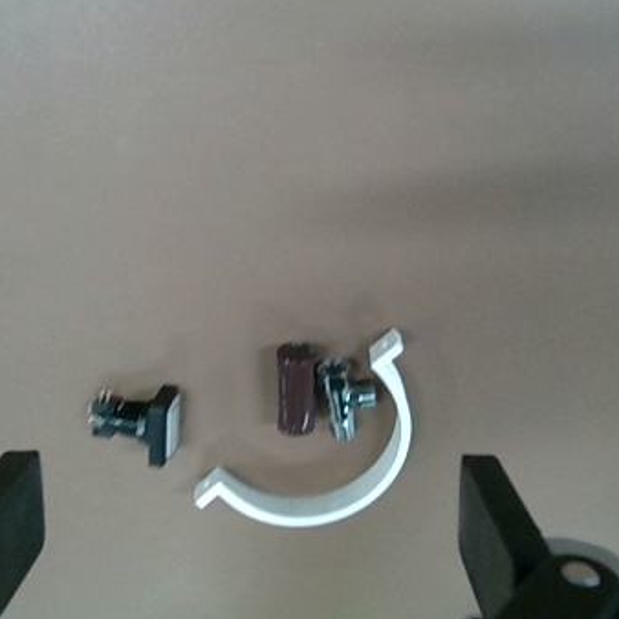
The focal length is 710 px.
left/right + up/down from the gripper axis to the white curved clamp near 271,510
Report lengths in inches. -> left 0.3, then down 7.4
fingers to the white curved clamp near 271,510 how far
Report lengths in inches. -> 16.1
